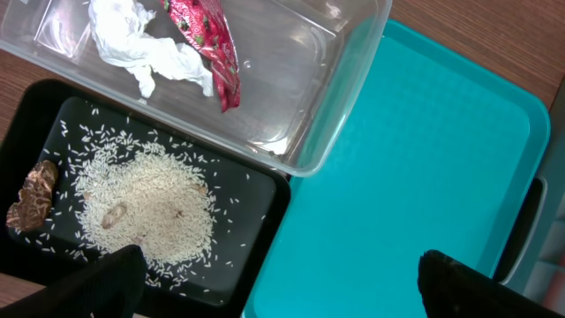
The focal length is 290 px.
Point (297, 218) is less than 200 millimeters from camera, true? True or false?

false

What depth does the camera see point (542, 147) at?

378 millimeters

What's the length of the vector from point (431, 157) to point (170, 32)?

343 millimeters

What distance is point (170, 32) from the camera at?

297 millimeters

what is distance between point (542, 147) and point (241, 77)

403 millimeters

